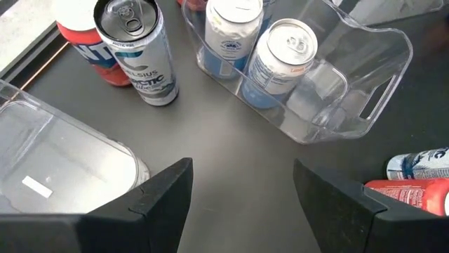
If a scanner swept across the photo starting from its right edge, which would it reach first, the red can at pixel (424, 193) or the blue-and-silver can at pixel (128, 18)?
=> The red can.
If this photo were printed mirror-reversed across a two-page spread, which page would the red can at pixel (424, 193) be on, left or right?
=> Left.
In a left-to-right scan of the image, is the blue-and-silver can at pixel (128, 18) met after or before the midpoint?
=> Before.
